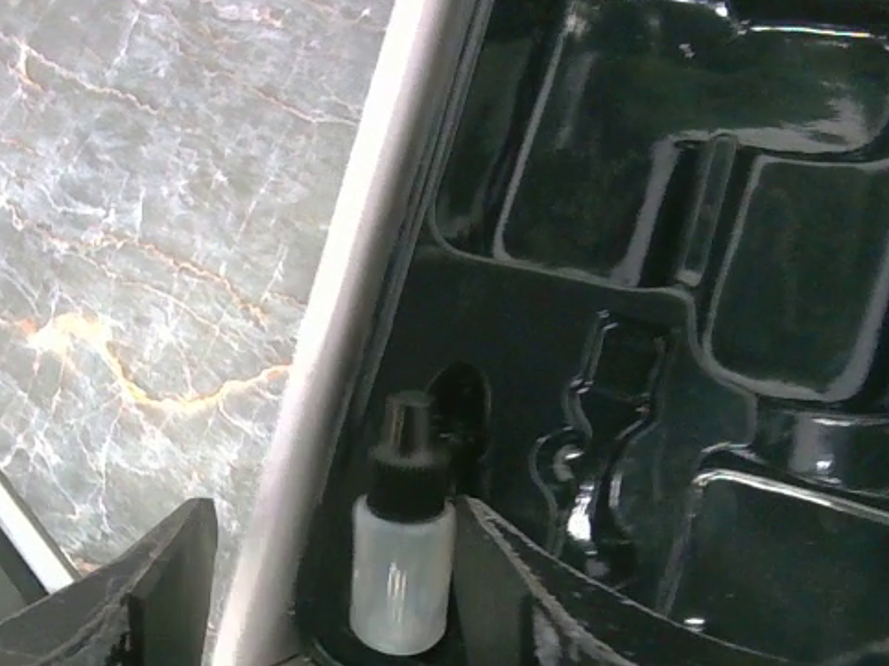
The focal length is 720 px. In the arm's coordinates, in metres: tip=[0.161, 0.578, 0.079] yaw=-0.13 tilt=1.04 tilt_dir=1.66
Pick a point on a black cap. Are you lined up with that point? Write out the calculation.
Black cap: pixel (408, 462)
Going straight down, the gripper lands at: (348, 517)
Gap right in the image: about 0.015 m
Gap up in the image: about 0.011 m
Image right, in the arm's axes = (cos(yaw), sin(yaw)) = (cos(-0.13), sin(-0.13)) = (0.992, -0.130)
Image up, in the arm's axes = (-sin(yaw), cos(yaw)) = (0.130, 0.992)
Move = gap right * image right + gap up * image up = 0.015 * (0.992, -0.130) + 0.011 * (0.130, 0.992) = (0.016, 0.009) m
Target = tip + move = (0.161, 0.578) + (0.016, 0.009) = (0.177, 0.587) m
Distance to move = sqrt(0.016^2 + 0.009^2) = 0.018 m
Lined up (within 0.02 m)? 0.018 < 0.02, so yes
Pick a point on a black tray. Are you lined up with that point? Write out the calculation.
Black tray: pixel (663, 303)
Going straight down, the gripper lands at: (348, 517)
Gap right in the image: about 0.065 m
Gap up in the image: about 0.042 m
Image right, in the arm's axes = (cos(yaw), sin(yaw)) = (cos(-0.13), sin(-0.13)) = (0.992, -0.130)
Image up, in the arm's axes = (-sin(yaw), cos(yaw)) = (0.130, 0.992)
Move = gap right * image right + gap up * image up = 0.065 * (0.992, -0.130) + 0.042 * (0.130, 0.992) = (0.070, 0.033) m
Target = tip + move = (0.161, 0.578) + (0.070, 0.033) = (0.231, 0.611) m
Distance to move = sqrt(0.070^2 + 0.033^2) = 0.077 m
Lined up (within 0.02 m)? 0.077 >= 0.02, so no
